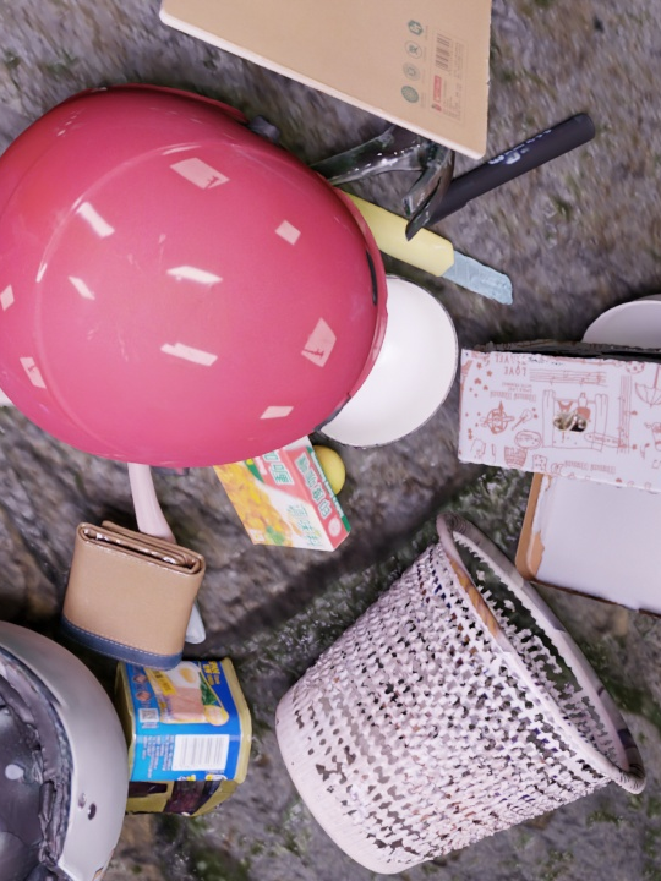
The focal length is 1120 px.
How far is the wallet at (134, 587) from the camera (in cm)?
75.7
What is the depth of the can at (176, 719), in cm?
79.9
